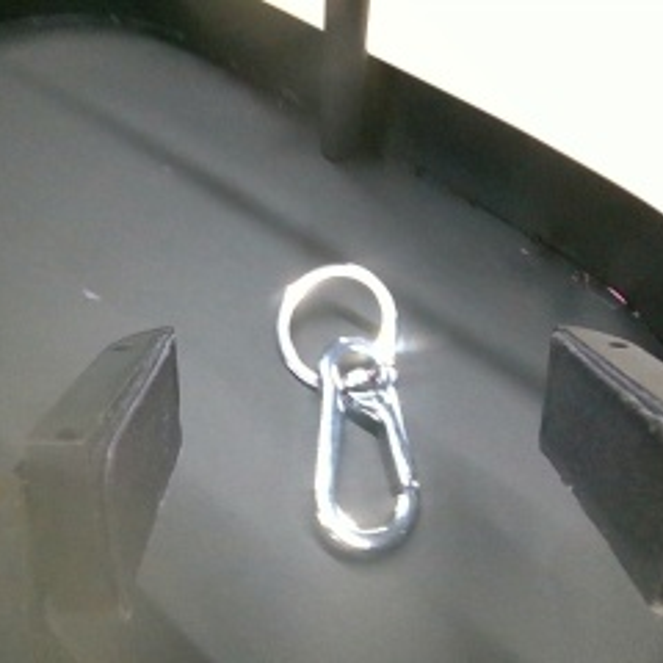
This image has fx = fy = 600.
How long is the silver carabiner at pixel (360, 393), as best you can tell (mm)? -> Approximately 51 millimeters.
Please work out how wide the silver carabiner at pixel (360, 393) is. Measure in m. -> Approximately 0.020 meters.
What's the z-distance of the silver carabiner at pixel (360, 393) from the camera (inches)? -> Approximately 5.7 inches.
